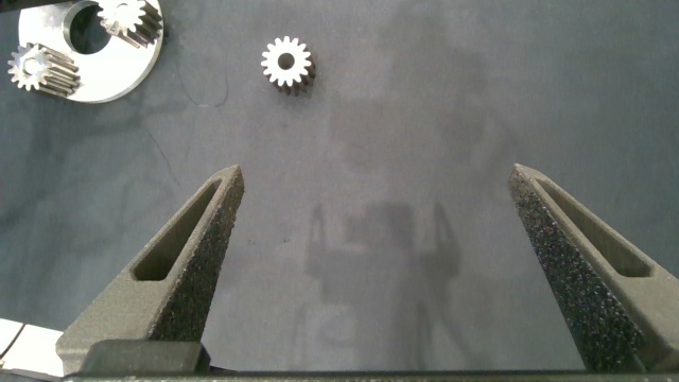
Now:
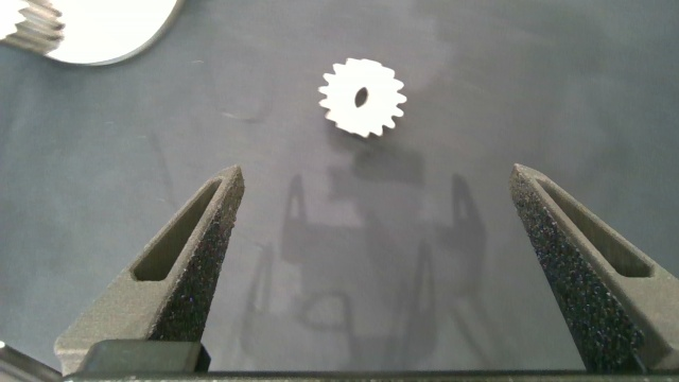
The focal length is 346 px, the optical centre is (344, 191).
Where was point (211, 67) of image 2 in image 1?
[184, 76]
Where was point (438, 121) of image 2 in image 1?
[349, 69]
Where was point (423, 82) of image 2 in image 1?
[332, 47]
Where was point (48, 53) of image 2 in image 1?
[68, 97]
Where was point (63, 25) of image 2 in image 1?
[76, 74]
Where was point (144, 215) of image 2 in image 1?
[155, 195]
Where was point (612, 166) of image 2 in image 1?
[476, 66]
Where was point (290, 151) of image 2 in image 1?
[252, 118]
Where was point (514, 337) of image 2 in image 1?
[449, 209]
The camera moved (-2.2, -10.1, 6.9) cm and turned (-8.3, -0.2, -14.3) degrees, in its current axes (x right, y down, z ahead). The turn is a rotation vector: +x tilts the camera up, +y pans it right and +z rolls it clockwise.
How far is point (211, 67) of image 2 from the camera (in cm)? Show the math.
In image 1: (184, 76)
Lens distortion: small
Without the rotation = (184, 76) rotated by (8.3, 0.2, 14.3) degrees = (216, -22)
Shift in y = -22 − 67 = -89 px
Pixels from centre = -22 − 191 = -213 px
Depth = (focal length × move down − pixels from centre × move ahead) / shift = (346 × (-10.1) − (-213) × 6.9) / (-89) = (-3494.6 − (-1469.7)) / (-89) = -2024.9 / (-89) = 22.8 cm
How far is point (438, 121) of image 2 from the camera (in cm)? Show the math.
In image 1: (349, 69)
Lens distortion: small
Without the rotation = (349, 69) rotated by (8.3, 0.2, 14.3) degrees = (389, 15)
Shift in y = 15 − 121 = -106 px
Pixels from centre = 15 − 191 = -176 px
Depth = (focal length × move down − pixels from centre × move ahead) / shift = (346 × (-10.1) − (-176) × 6.9) / (-106) = (-3494.6 − (-1214.4)) / (-106) = -2280.2 / (-106) = 21.5 cm
